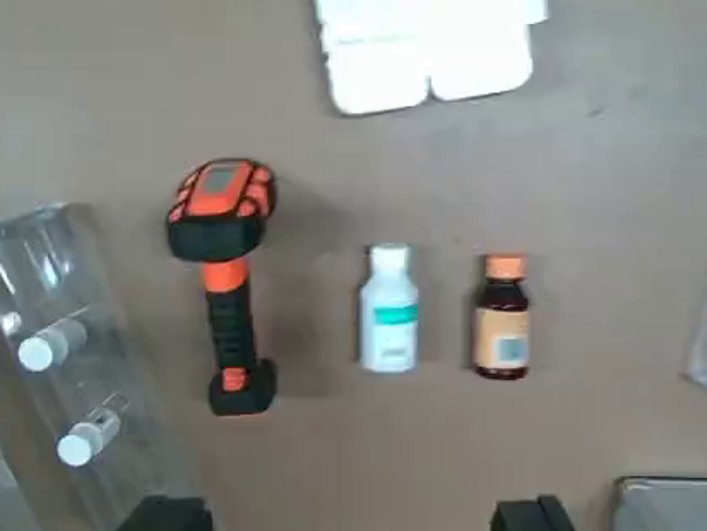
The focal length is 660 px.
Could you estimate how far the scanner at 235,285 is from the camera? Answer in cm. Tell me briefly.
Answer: The scanner at 235,285 is at a depth of 48.8 centimeters.
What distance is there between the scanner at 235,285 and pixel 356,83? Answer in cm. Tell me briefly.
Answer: Pixel 356,83 lies at a distance from the scanner at 235,285 of about 17.6 centimeters.
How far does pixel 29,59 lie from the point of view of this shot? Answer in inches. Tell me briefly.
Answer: The camera is separated from pixel 29,59 by 21.5 inches.
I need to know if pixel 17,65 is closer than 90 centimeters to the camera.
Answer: Yes
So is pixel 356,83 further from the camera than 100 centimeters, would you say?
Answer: No
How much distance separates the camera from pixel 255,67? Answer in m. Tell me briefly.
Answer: In camera coordinates, pixel 255,67 has a depth of 0.535 meters.
